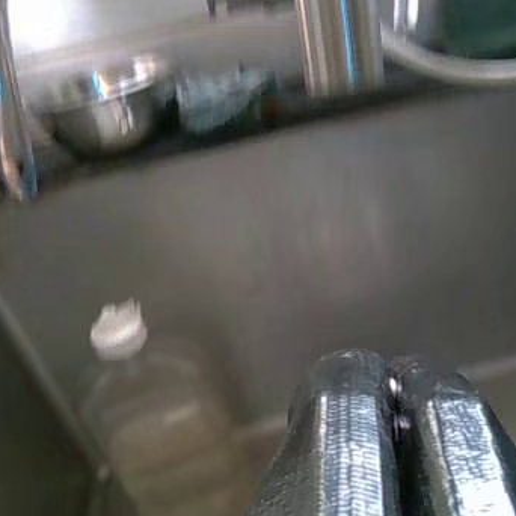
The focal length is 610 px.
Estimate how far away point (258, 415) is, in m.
0.433
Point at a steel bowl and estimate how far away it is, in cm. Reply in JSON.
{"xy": [100, 113], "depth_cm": 31.6}
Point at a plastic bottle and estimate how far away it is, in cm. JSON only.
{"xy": [157, 418], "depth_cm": 34.9}
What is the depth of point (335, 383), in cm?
7.6
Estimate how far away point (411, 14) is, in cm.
30.0
